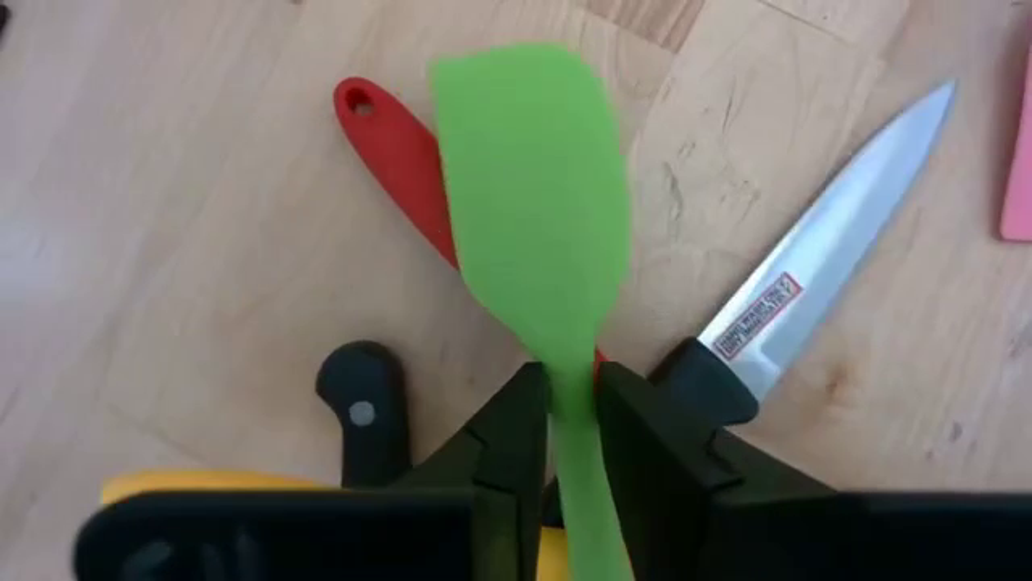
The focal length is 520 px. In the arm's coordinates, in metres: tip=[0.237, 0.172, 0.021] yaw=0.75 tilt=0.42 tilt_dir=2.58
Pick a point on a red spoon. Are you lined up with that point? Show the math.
Red spoon: at (395, 152)
Where the gripper would land: (568, 383)
Error right in the image ≈ -0.042 m
Error up in the image ≈ 0.054 m
Image right, in the arm's axes = (cos(yaw), sin(yaw)) = (cos(0.75), sin(0.75)) = (0.732, 0.682)
Image up, in the arm's axes = (-sin(yaw), cos(yaw)) = (-0.682, 0.732)
Move = error right × image right + error up × image up = -0.042 × (0.732, 0.682) + 0.054 × (-0.682, 0.732) = (-0.068, 0.011) m
Goal = tip + move = (0.237, 0.172) + (-0.068, 0.011) = (0.169, 0.183) m
Length of the move = √((-0.068)² + 0.011²) = 0.069 m
Lined up (within 0.02 m)? 0.069 ≥ 0.02, so no
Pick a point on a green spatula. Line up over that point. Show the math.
Green spatula: at (540, 242)
Where the gripper would land: (568, 383)
Error right in the image ≈ -0.006 m
Error up in the image ≈ 0.029 m
Image right, in the arm's axes = (cos(yaw), sin(yaw)) = (cos(0.75), sin(0.75)) = (0.732, 0.682)
Image up, in the arm's axes = (-sin(yaw), cos(yaw)) = (-0.682, 0.732)
Move = error right × image right + error up × image up = -0.006 × (0.732, 0.682) + 0.029 × (-0.682, 0.732) = (-0.024, 0.017) m
Goal = tip + move = (0.237, 0.172) + (-0.024, 0.017) = (0.213, 0.189) m
Length of the move = √((-0.024)² + 0.017²) = 0.029 m
Lined up to begin with (within 0.02 m)? 0.029 ≥ 0.02, so no
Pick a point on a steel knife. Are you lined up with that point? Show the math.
Steel knife: at (807, 267)
Where the gripper would land: (568, 383)
Error right in the image ≈ 0.058 m
Error up in the image ≈ 0.027 m
Image right, in the arm's axes = (cos(yaw), sin(yaw)) = (cos(0.75), sin(0.75)) = (0.732, 0.682)
Image up, in the arm's axes = (-sin(yaw), cos(yaw)) = (-0.682, 0.732)
Move = error right × image right + error up × image up = 0.058 × (0.732, 0.682) + 0.027 × (-0.682, 0.732) = (0.024, 0.059) m
Goal = tip + move = (0.237, 0.172) + (0.024, 0.059) = (0.261, 0.231) m
Length of the move = √(0.024² + 0.059²) = 0.064 m
Lined up (within 0.02 m)? 0.064 ≥ 0.02, so no
